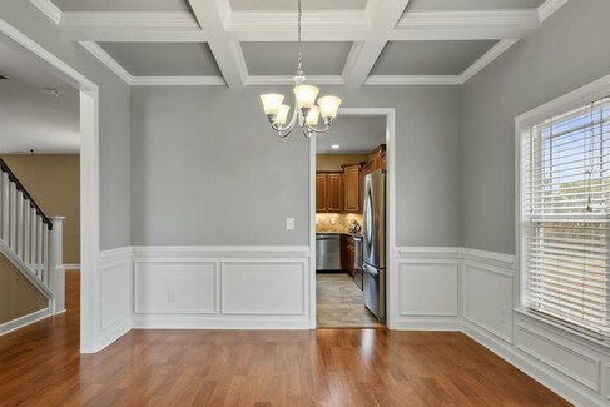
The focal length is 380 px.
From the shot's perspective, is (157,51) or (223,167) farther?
(223,167)

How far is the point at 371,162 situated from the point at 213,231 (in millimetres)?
3621

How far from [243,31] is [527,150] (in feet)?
7.99

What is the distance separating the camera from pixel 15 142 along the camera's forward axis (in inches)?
293

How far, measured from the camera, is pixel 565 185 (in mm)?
2791

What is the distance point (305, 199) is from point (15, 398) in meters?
2.98

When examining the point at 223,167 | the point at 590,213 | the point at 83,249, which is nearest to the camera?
the point at 590,213

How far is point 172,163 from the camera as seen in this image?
418cm

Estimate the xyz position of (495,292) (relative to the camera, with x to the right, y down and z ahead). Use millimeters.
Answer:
(1729, 817, 3561)

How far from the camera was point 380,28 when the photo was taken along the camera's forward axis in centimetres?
296

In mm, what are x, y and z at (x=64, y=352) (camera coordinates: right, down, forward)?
(-2187, 1354, 3315)

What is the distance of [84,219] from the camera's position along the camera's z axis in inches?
132

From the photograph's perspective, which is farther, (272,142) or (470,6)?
(272,142)

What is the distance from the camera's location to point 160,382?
107 inches

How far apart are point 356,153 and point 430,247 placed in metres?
5.07

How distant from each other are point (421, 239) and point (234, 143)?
2311 millimetres

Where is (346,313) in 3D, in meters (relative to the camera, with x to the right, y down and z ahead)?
(0.52, 1.42, 4.89)

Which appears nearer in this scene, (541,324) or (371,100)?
(541,324)

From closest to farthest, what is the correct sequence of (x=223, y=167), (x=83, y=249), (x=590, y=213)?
(x=590, y=213), (x=83, y=249), (x=223, y=167)

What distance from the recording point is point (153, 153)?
418 cm

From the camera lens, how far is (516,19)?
3.02 metres

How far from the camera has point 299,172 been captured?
4.25m

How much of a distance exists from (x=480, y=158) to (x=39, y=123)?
6493 mm
